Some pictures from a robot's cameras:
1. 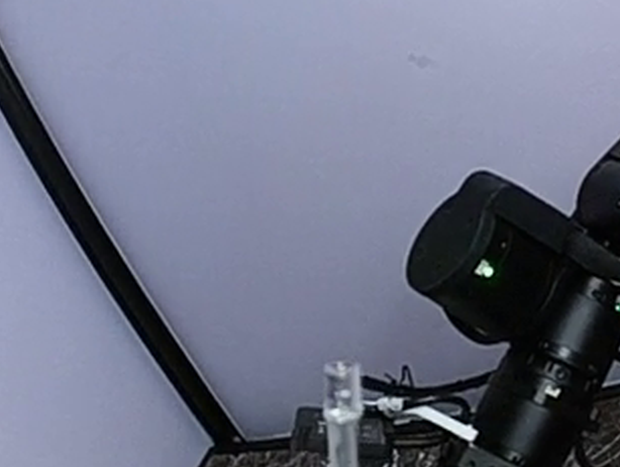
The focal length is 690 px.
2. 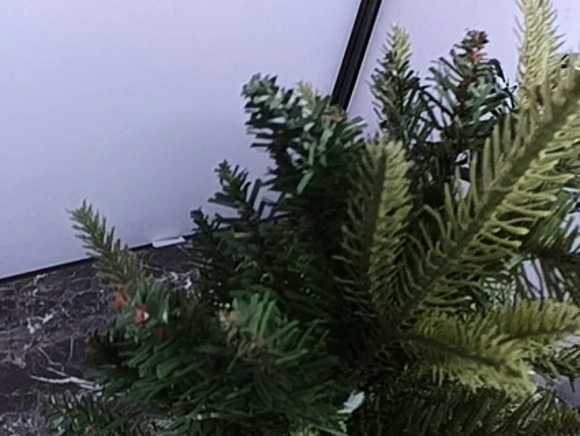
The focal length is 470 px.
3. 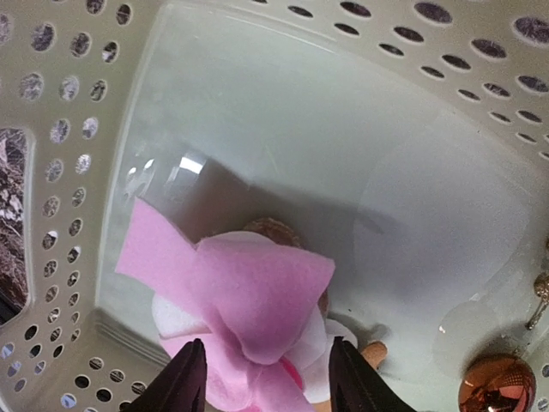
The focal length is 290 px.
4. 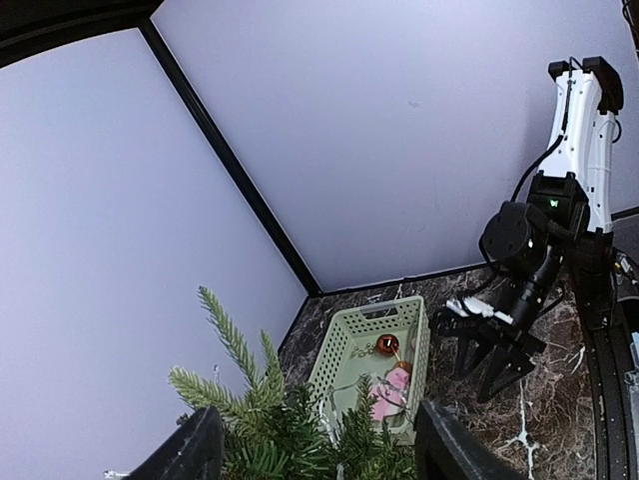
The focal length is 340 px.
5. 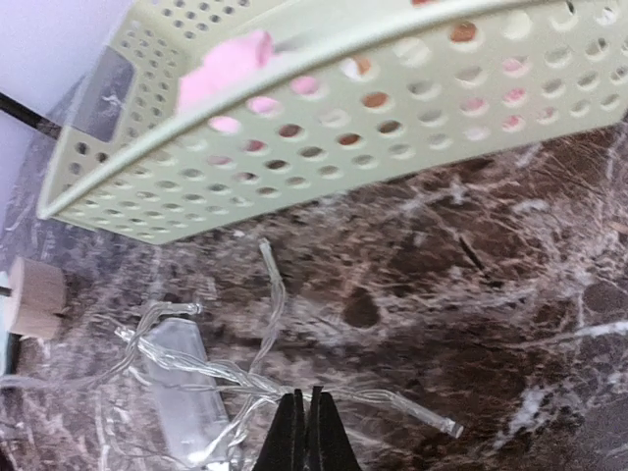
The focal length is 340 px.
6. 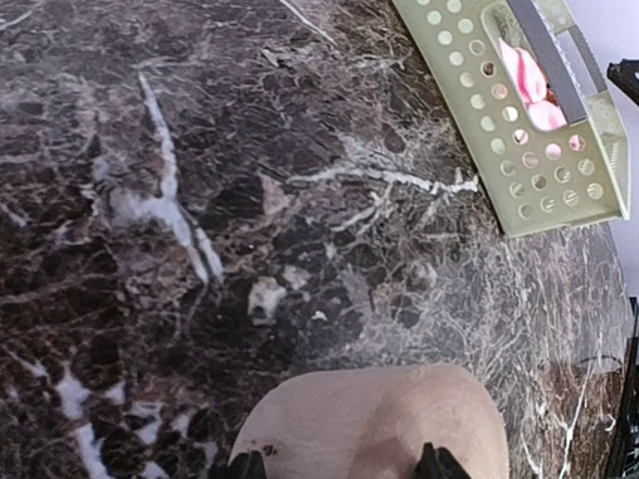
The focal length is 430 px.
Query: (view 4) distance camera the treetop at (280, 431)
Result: 178 millimetres
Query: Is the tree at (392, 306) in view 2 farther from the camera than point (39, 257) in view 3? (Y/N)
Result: Y
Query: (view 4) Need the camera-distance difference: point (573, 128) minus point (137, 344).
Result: -258 millimetres
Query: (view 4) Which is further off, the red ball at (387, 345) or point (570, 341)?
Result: The red ball at (387, 345)
